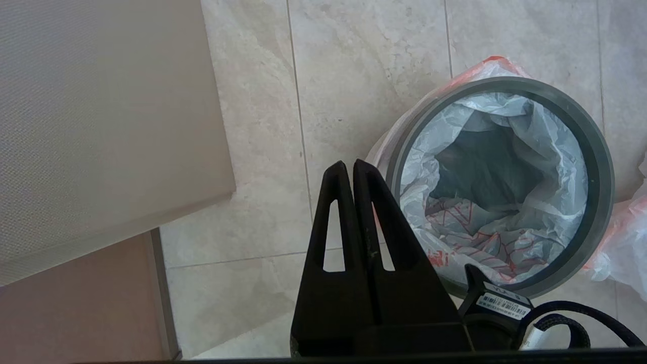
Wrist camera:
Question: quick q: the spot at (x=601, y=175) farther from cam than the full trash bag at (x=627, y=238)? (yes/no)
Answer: No

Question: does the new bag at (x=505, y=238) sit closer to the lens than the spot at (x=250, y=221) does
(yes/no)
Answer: Yes

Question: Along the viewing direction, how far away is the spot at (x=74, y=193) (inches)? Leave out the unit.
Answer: 9.8

